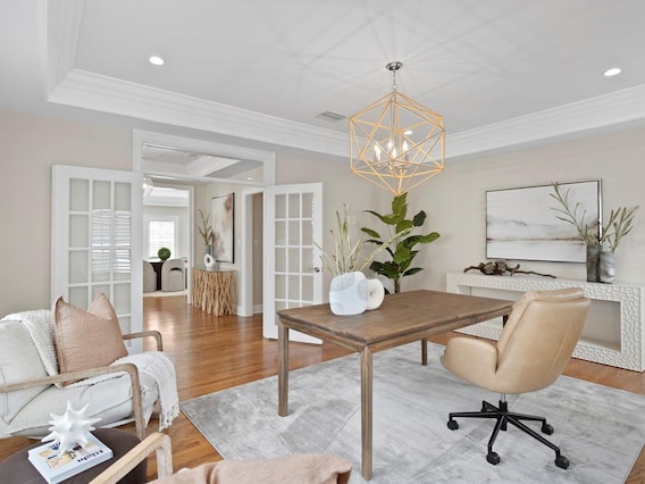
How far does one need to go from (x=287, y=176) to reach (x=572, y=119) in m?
3.20

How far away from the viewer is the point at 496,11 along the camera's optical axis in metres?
2.23

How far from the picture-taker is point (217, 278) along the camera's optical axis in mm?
6141

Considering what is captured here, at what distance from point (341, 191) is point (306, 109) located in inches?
66.6

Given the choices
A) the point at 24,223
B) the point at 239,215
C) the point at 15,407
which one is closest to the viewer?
the point at 15,407

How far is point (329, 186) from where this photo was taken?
5184 millimetres

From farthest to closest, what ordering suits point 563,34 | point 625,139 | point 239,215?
point 239,215
point 625,139
point 563,34

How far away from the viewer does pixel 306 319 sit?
2.31m

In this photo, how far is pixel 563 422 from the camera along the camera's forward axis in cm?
251

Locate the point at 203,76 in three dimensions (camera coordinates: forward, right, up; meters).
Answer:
(3.00, -1.00, 1.38)

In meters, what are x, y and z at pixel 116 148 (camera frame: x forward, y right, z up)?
(3.48, -2.03, 0.92)

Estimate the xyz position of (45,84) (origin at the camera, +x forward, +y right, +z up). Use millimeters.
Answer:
(2536, -1997, 1134)

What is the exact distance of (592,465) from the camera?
2.04m

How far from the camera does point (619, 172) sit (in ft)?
12.8

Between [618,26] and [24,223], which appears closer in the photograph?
[618,26]

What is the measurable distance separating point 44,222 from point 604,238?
5505mm

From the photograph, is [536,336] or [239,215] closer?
[536,336]

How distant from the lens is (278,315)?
2515 mm

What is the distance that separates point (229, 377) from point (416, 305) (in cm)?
178

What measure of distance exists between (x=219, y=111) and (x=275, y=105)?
574 mm

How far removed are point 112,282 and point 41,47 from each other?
6.76 ft

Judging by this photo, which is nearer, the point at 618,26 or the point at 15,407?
the point at 15,407

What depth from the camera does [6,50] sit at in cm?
208
